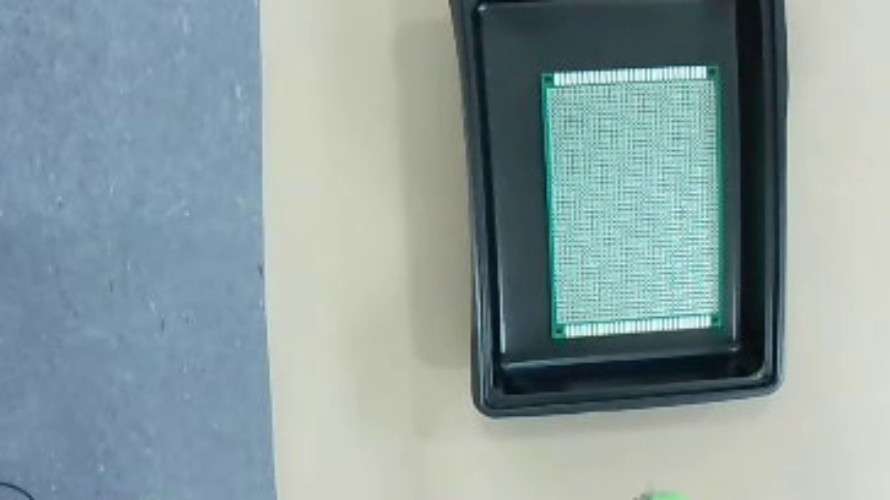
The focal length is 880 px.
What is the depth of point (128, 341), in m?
1.36
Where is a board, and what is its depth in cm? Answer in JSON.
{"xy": [633, 202], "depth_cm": 38.2}
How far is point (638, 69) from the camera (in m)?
0.37
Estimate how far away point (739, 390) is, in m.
0.37
